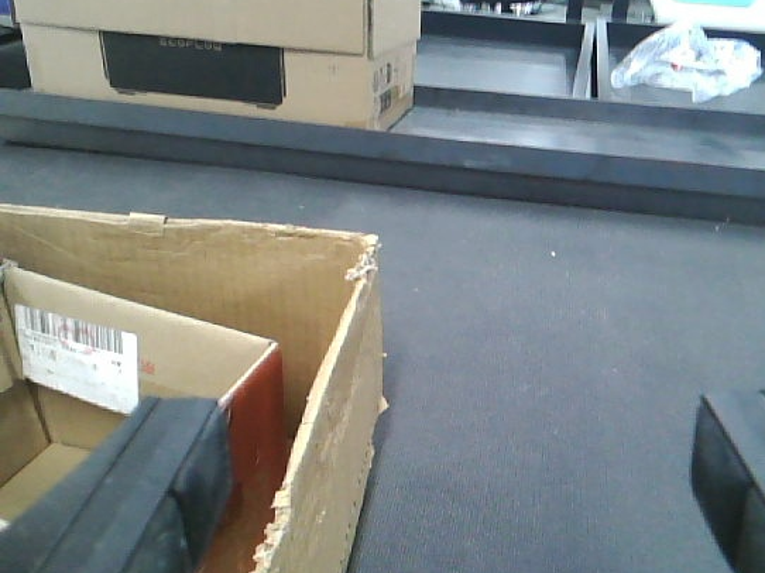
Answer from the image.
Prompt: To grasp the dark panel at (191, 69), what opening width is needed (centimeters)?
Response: Approx. 7.2cm.

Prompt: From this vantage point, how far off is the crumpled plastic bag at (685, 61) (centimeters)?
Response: Approx. 140.8cm.

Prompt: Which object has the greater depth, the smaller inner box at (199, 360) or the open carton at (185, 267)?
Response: The open carton.

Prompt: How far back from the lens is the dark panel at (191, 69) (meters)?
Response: Approx. 0.871m.

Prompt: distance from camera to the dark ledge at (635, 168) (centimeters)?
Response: Approx. 81.6cm.

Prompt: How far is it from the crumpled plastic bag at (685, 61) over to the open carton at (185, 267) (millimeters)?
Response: Approx. 1217mm.

